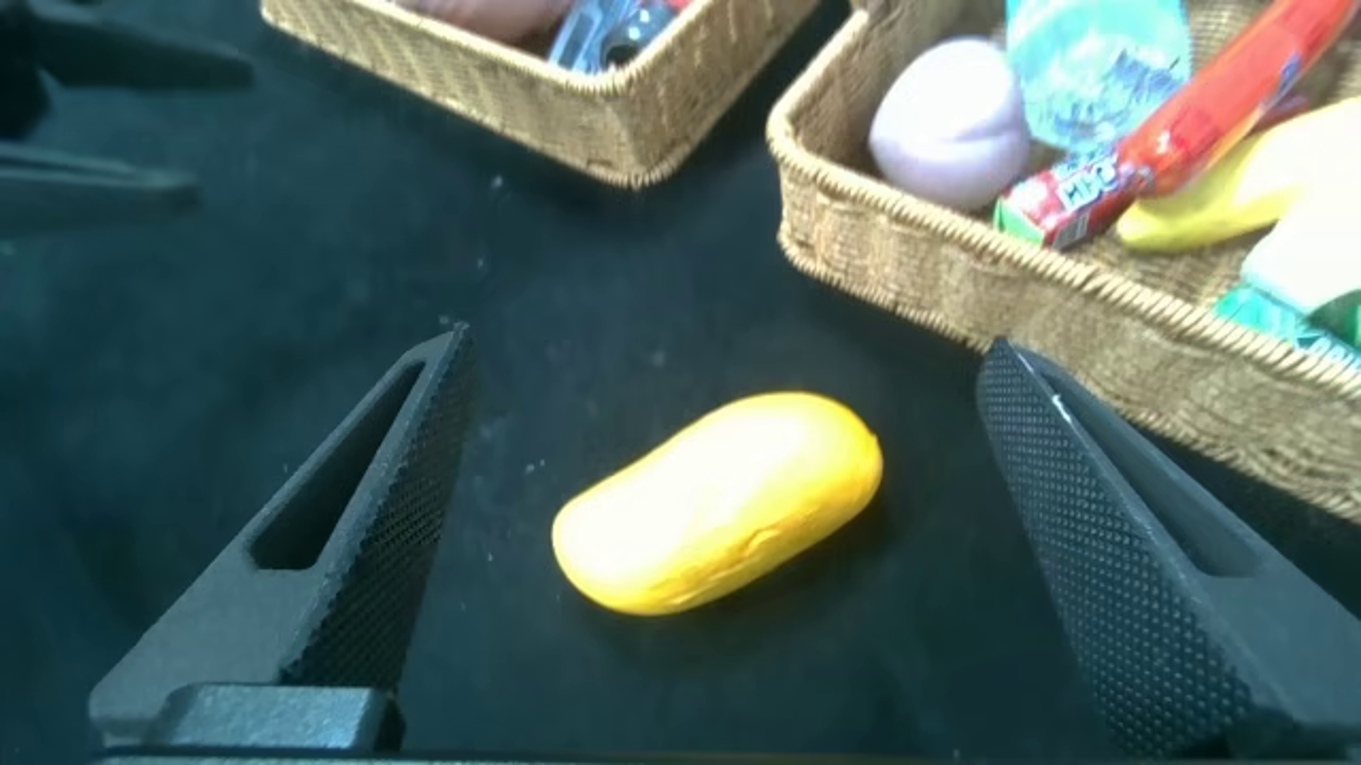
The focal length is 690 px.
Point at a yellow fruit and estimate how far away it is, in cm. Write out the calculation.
Position in the image: (762, 477)
Endpoints: (580, 590), (857, 419)
Size in pixels = sqrt((857 - 580)^2 + (590 - 419)^2) = 326 px
True size ≈ 11.3 cm
Depth = focal length * true size / size in pixels = 690 * 11.3 / 326 = 23.9 cm
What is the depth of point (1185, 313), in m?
0.203
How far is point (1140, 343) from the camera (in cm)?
22.3
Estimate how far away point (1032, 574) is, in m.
0.238
